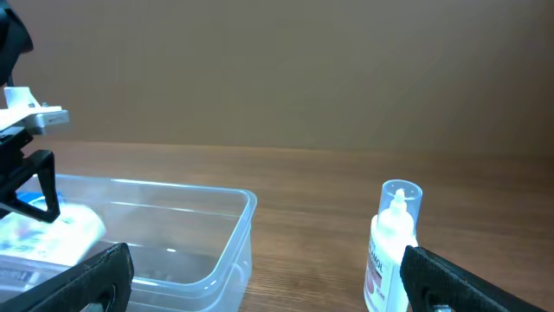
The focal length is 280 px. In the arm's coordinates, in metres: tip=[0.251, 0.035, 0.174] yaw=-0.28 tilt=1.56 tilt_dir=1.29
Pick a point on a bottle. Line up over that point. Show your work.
Bottle: pixel (395, 220)
Where the gripper would land: below the image
Gap right in the image ~ 0.093 m
Gap up in the image ~ 0.109 m
Image right, in the arm's axes = (cos(yaw), sin(yaw)) = (cos(-0.28), sin(-0.28)) = (0.961, -0.276)
Image up, in the arm's axes = (-sin(yaw), cos(yaw)) = (0.276, 0.961)
Move = gap right * image right + gap up * image up = 0.093 * (0.961, -0.276) + 0.109 * (0.276, 0.961) = (0.119, 0.079) m
Target = tip + move = (0.251, 0.035) + (0.119, 0.079) = (0.370, 0.114) m
Length of the move = sqrt(0.119**2 + 0.079**2) = 0.143 m
Already lined up (within 0.02 m)? 0.143 >= 0.02, so no
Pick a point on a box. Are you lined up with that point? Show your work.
Box: pixel (182, 224)
Where the gripper would land: below the image
Gap right in the image ~ -0.117 m
Gap up in the image ~ 0.198 m
Image right, in the arm's axes = (cos(yaw), sin(yaw)) = (cos(-0.28), sin(-0.28)) = (0.961, -0.276)
Image up, in the arm's axes = (-sin(yaw), cos(yaw)) = (0.276, 0.961)
Move = gap right * image right + gap up * image up = -0.117 * (0.961, -0.276) + 0.198 * (0.276, 0.961) = (-0.058, 0.223) m
Target = tip + move = (0.251, 0.035) + (-0.058, 0.223) = (0.193, 0.258) m
Length of the move = sqrt((-0.058)**2 + 0.223**2) = 0.230 m
Lined up (within 0.02 m)? 0.230 >= 0.02, so no
